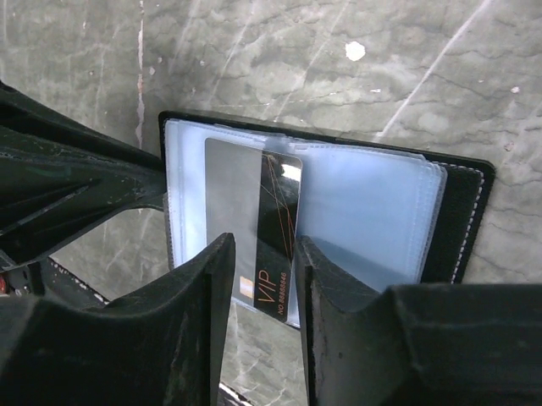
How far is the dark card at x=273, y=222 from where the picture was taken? About 6.0 inches.
